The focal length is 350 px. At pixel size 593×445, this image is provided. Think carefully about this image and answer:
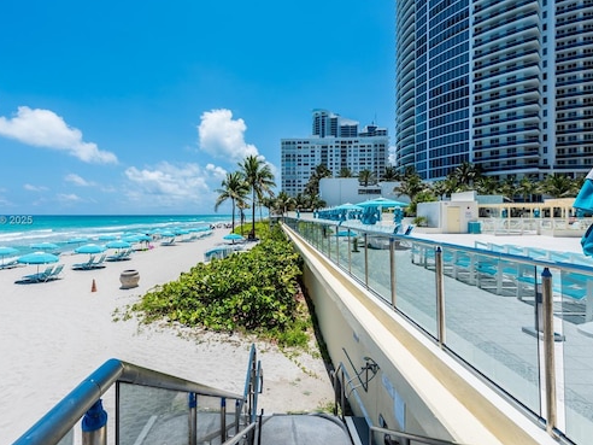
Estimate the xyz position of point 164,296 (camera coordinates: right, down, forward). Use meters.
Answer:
(-5.40, 2.99, 13.72)

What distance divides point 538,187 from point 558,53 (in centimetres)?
4005

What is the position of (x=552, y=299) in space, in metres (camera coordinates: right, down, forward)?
(1.62, 0.49, 2.40)

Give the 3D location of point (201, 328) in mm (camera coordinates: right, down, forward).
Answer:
(-3235, 3590, 11543)

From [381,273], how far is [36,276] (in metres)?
23.5

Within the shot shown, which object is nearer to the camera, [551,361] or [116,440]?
[116,440]

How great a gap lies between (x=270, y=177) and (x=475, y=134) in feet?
197

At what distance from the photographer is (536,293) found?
2.50 m

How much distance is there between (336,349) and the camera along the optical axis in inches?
350

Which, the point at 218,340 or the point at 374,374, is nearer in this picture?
the point at 374,374

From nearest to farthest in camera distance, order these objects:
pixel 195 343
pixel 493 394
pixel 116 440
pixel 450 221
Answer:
pixel 116 440
pixel 493 394
pixel 195 343
pixel 450 221

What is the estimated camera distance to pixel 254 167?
43967 millimetres

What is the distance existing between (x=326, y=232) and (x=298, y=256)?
21.7ft

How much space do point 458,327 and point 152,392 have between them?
2801 millimetres

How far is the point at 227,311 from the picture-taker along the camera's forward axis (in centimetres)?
1195

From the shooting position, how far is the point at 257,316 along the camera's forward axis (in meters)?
11.8

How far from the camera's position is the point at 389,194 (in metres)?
71.3

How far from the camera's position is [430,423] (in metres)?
3.07

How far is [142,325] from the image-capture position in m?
11.7

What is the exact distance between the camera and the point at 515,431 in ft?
8.29

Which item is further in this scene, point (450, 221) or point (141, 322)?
point (450, 221)

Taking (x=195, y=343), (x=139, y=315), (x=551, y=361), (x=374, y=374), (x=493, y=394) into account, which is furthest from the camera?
(x=139, y=315)

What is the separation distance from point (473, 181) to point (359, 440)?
7855 centimetres
